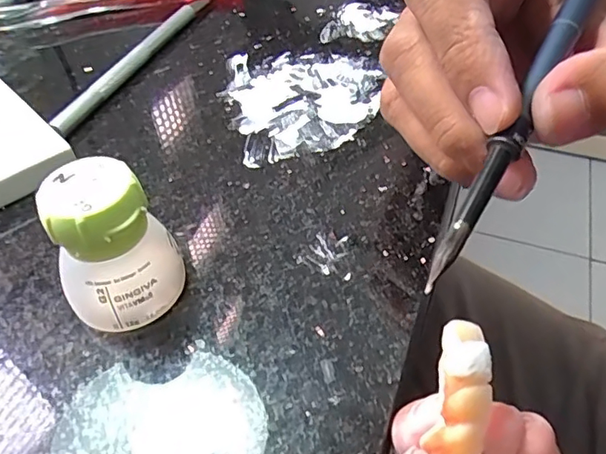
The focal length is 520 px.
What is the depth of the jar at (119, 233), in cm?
14.6
